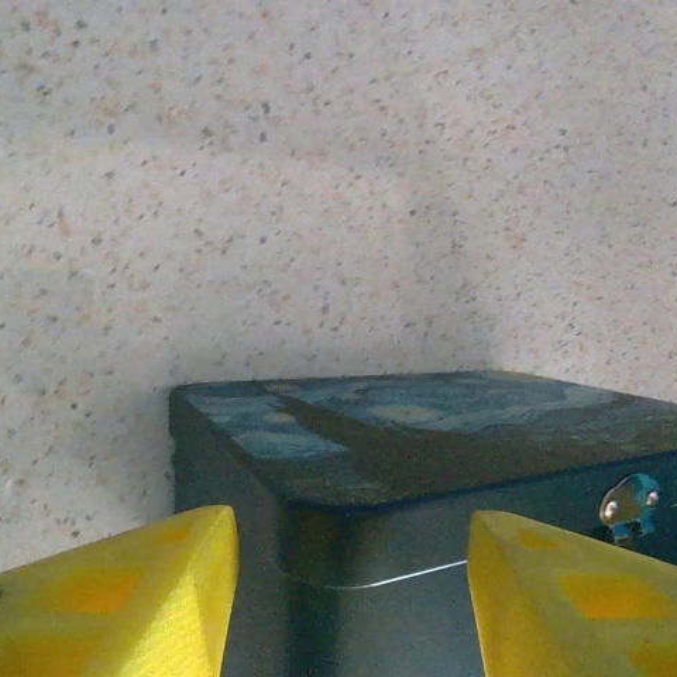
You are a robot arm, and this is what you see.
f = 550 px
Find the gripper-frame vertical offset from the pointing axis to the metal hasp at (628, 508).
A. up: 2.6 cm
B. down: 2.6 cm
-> B
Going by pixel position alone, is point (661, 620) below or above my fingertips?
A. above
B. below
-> B
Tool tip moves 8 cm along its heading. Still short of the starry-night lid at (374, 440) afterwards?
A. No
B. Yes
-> A
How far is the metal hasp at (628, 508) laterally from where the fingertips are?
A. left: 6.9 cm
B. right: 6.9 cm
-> B
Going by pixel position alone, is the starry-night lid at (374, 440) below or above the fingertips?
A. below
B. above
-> B
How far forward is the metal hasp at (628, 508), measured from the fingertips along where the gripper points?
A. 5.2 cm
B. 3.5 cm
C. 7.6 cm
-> B
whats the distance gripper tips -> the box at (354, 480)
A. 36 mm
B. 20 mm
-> B
